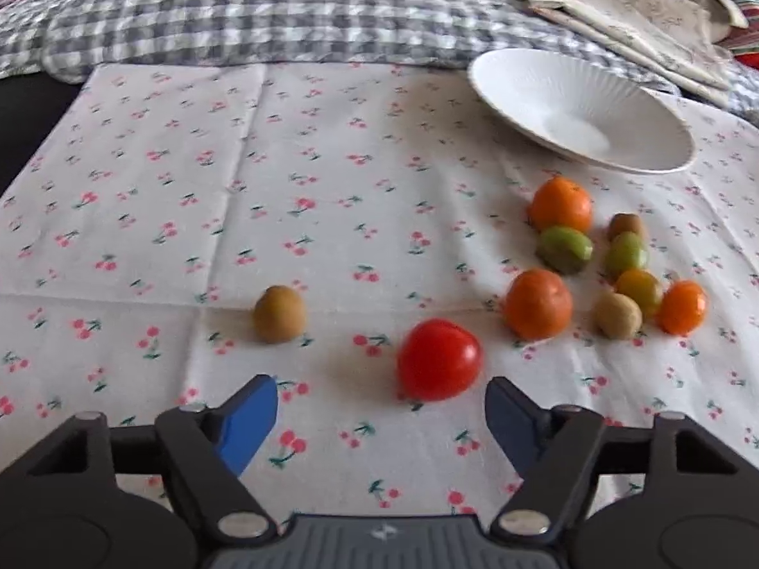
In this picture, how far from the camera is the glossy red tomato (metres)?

around 0.207 m

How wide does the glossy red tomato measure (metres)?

around 0.040 m

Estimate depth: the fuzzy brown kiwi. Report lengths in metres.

around 0.221 m

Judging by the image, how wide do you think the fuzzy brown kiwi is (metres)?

around 0.027 m

